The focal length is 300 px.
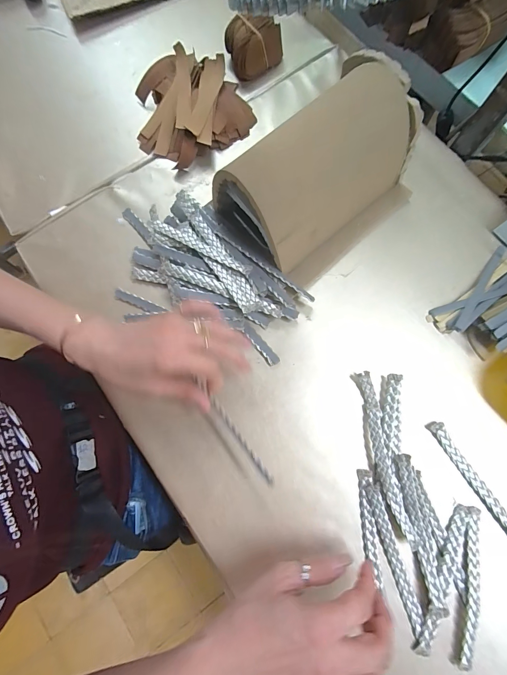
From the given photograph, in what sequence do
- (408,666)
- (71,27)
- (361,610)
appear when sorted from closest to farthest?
(361,610)
(408,666)
(71,27)

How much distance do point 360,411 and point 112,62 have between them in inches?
22.68

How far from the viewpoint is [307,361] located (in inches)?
13.48

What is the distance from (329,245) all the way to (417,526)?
308mm

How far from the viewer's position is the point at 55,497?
0.888 ft

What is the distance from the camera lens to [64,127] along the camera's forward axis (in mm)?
426

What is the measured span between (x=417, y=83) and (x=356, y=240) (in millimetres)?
250

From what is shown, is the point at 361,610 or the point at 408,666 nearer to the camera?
the point at 361,610

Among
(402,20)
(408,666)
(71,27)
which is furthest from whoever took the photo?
(71,27)

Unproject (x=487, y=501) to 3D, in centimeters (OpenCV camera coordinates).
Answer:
(23.5, 16.4, 30.6)

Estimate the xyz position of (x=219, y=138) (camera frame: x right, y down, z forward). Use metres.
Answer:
(-0.043, -0.255, 0.383)

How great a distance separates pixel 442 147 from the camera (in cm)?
38.4

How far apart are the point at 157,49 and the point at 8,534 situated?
1.799ft

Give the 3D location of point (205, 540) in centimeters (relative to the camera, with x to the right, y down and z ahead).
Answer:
(-4.7, 20.4, 31.1)

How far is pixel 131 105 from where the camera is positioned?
420 mm

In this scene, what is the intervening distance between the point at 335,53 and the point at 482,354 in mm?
446

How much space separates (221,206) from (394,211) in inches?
8.32

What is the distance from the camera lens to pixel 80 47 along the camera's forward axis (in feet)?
1.43

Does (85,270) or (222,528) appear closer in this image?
(222,528)

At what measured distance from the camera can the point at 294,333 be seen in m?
0.35

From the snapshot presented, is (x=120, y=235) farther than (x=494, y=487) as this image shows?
Yes

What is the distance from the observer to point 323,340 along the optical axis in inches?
13.66

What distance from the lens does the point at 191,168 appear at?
15.28 inches
